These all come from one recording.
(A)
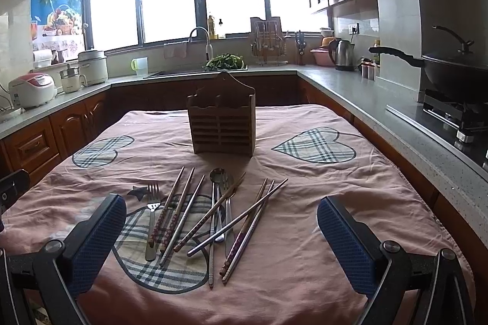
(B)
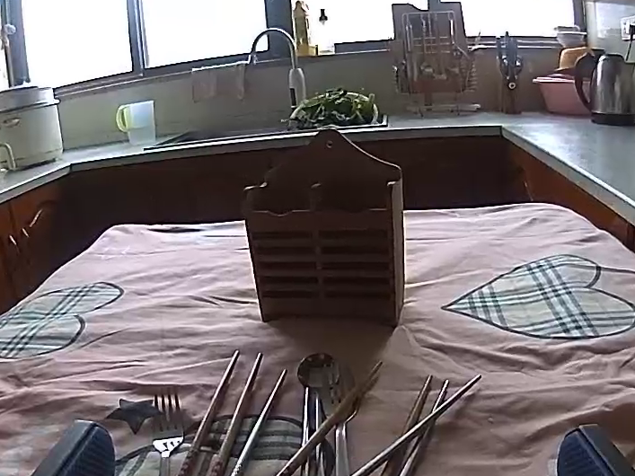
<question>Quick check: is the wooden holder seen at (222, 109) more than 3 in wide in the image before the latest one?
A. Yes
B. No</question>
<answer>A. Yes</answer>
